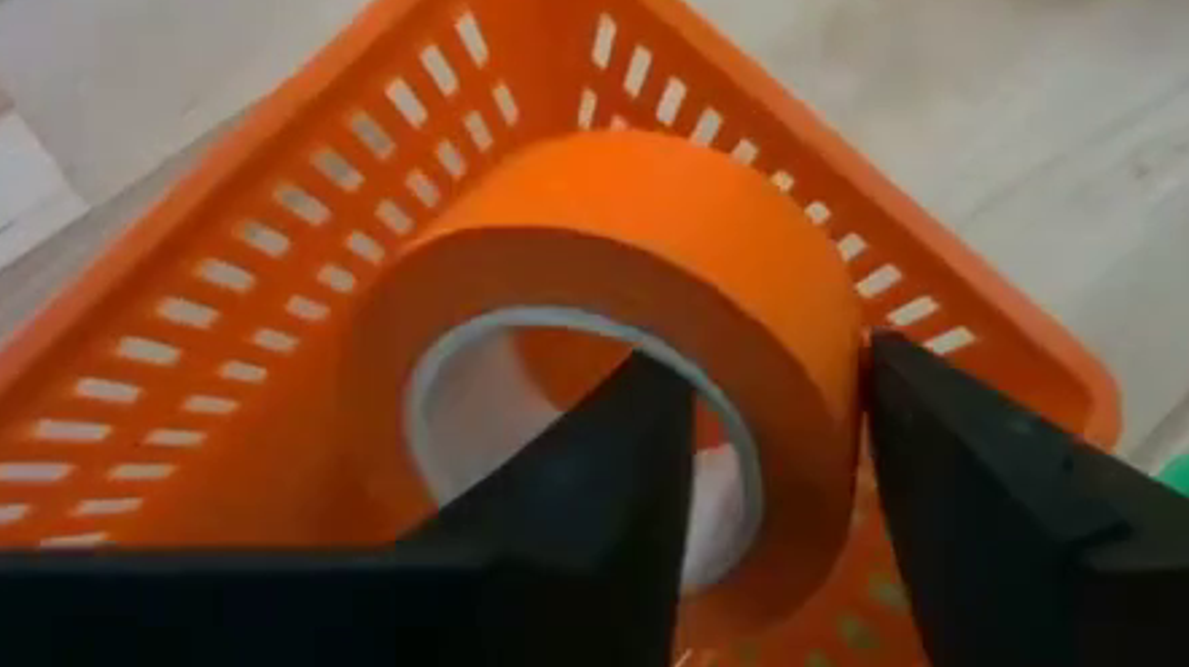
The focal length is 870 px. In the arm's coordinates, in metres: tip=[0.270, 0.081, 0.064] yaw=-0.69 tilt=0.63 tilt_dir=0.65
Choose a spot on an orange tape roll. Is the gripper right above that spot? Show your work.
Orange tape roll: at (644, 235)
Spot straight below the gripper: (784, 370)
Gap right in the picture ≈ -0.020 m
Gap up in the picture ≈ 0.010 m
Picture right, in the arm's axes = (cos(yaw), sin(yaw)) = (cos(-0.69), sin(-0.69)) = (0.771, -0.637)
Picture up, in the arm's axes = (-sin(yaw), cos(yaw)) = (0.637, 0.771)
Move = gap right * picture right + gap up * picture up = -0.020 * (0.771, -0.637) + 0.010 * (0.637, 0.771) = (-0.009, 0.020) m
Goal = tip + move = (0.270, 0.081) + (-0.009, 0.020) = (0.261, 0.101) m
Length of the move = sqrt((-0.009)^2 + 0.020^2) = 0.022 m
Lined up (within 0.02 m)? 0.022 >= 0.02, so no
